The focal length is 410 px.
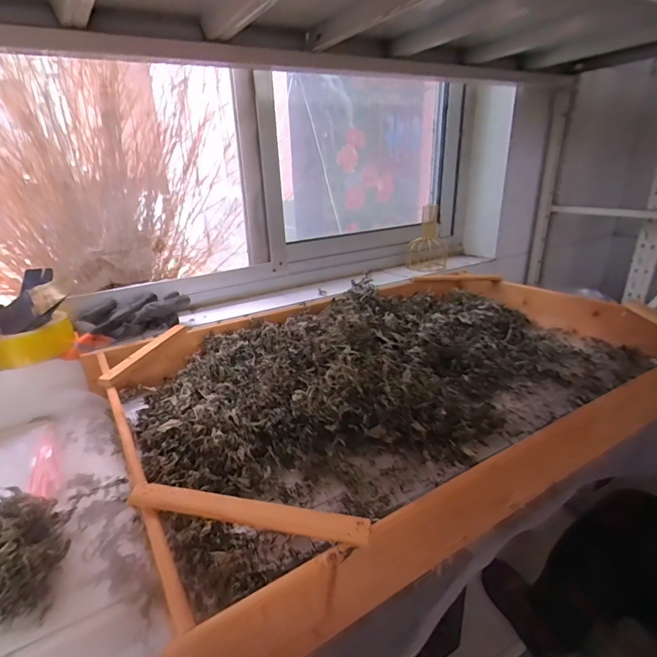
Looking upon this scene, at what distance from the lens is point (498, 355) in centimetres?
77.2

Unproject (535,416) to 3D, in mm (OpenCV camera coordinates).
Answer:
(286, 125, 593)

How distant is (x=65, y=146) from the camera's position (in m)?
0.816

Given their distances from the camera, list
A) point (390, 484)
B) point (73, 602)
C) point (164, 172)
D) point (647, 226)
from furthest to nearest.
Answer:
point (647, 226) → point (164, 172) → point (390, 484) → point (73, 602)

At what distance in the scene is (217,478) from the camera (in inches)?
17.39

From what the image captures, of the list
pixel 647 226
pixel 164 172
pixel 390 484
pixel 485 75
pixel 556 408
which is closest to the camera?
pixel 390 484

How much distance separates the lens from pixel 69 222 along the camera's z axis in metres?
0.842

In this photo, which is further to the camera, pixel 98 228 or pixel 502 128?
pixel 502 128

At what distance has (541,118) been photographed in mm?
1098

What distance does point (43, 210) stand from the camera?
0.816m

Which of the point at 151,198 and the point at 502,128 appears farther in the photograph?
the point at 502,128

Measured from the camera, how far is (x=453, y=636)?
920mm

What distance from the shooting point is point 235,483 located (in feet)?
1.442

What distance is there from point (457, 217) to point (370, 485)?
0.955 m

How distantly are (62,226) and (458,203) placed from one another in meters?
0.990

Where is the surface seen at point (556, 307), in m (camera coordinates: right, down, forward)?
(0.478, -0.039, 0.914)

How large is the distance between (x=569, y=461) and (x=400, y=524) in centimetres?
26.0

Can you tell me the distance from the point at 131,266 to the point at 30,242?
263mm

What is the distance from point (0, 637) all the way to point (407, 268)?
1007 millimetres

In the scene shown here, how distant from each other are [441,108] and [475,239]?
0.381 metres

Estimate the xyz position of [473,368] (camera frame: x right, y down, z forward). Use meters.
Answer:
(0.235, 0.069, 0.692)

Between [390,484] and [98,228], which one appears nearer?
[390,484]

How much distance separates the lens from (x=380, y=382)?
1.774 ft
